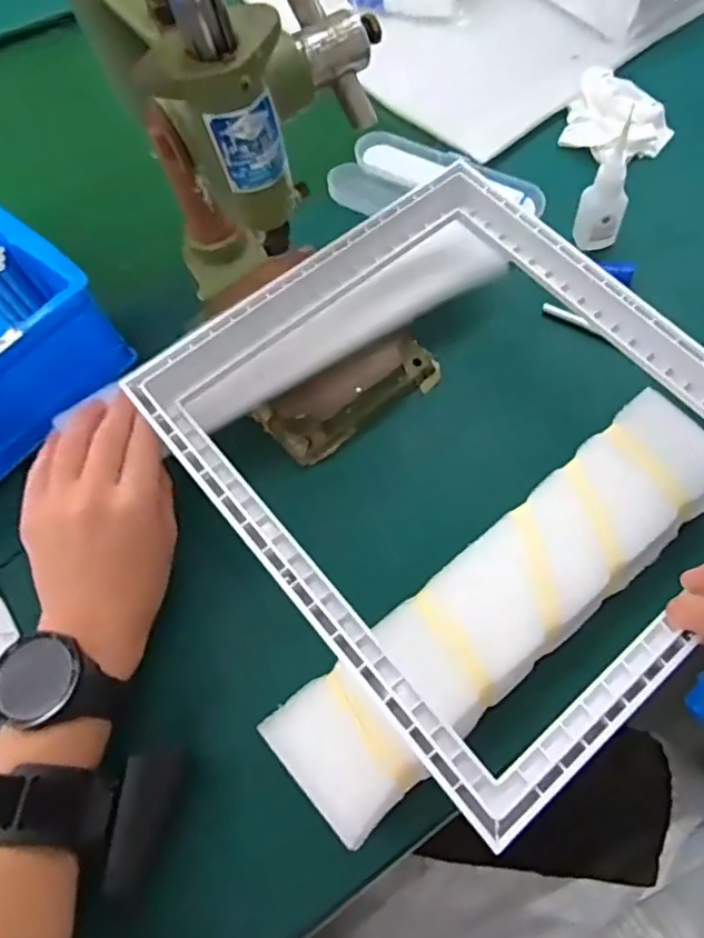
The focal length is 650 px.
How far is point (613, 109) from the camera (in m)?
0.58
